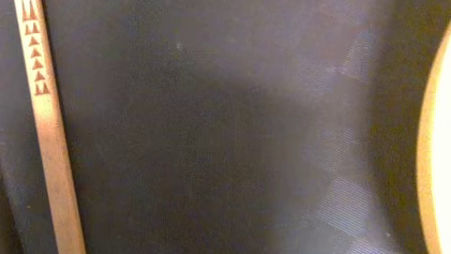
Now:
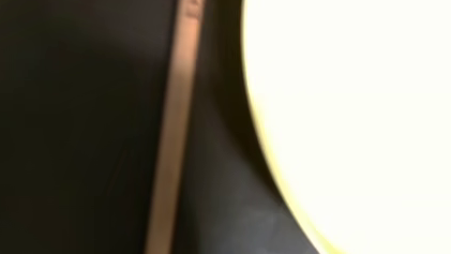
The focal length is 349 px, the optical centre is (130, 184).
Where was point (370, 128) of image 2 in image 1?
out of view
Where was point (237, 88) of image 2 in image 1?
[393, 162]
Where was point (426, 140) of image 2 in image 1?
out of view
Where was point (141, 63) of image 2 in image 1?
[275, 118]
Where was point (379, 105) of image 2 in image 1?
out of view
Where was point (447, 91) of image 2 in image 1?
out of view
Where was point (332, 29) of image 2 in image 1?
out of view
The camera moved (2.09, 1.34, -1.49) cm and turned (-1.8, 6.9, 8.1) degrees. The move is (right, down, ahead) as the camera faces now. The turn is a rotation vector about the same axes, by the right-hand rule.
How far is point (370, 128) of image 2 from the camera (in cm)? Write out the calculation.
In image 1: out of view, so can't triangulate
Depth by eye ≈ 10.6 cm
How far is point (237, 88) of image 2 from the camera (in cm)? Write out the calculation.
In image 1: (393, 162)
Lens distortion: small
With the camera's turn undone = (393, 162) rotated by (1.8, -6.9, -8.1) degrees = (327, 122)
Disparity in x = 327 − 237 = 90 px
Pixels from centre = 327 − 130 = 197 px
Depth = (focal length × move right − pixels from centre × move ahead) ÷ disparity = (349 × 2.09 − 197 × (-1.49)) ÷ 90 = (729.41 − (-293.53)) ÷ 90 = 1022.94 ÷ 90 = 11.4 cm
